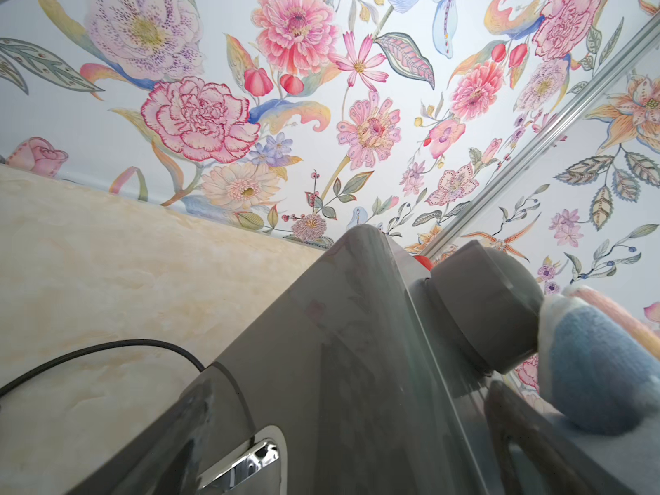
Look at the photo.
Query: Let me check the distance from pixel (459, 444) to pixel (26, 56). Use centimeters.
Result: Best guess: 52.9 cm.
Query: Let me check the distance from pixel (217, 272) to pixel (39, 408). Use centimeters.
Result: Best guess: 23.7 cm.
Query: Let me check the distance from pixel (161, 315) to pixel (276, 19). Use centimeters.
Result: Best guess: 39.8 cm.
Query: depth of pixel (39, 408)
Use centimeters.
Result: The depth is 25.7 cm.
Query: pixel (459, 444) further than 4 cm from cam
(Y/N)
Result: Y
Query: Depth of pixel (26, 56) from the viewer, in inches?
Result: Roughly 13.3 in.
